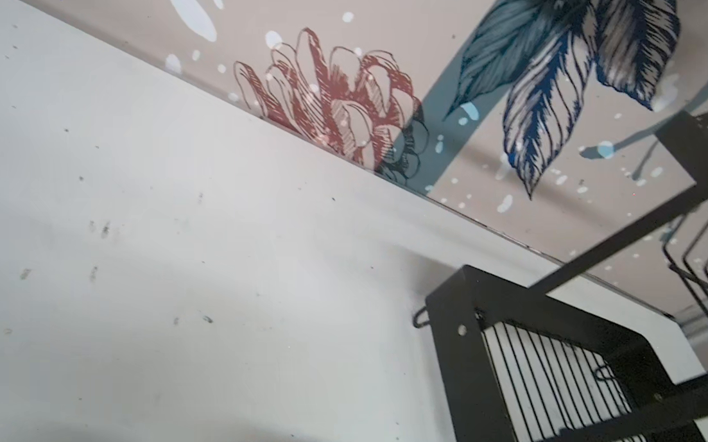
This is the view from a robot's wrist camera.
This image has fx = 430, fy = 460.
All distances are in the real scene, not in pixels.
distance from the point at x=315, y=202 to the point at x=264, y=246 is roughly 9 cm
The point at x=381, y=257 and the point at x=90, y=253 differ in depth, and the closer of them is the point at x=90, y=253.
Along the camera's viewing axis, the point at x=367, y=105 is 55 cm out.
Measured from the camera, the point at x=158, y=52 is 47 cm away.
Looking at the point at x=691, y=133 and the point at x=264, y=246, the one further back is the point at x=264, y=246.
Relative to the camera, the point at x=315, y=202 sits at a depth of 46 cm.
